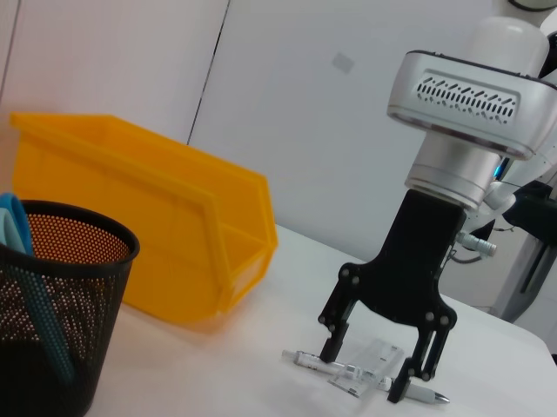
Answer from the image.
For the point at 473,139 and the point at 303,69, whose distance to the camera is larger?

The point at 303,69

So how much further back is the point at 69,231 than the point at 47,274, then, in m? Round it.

0.07 metres

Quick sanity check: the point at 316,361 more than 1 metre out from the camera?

No

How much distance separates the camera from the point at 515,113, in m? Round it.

0.31 metres

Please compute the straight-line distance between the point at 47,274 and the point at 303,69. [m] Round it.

0.61 metres

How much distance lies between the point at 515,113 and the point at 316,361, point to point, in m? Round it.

0.25 metres

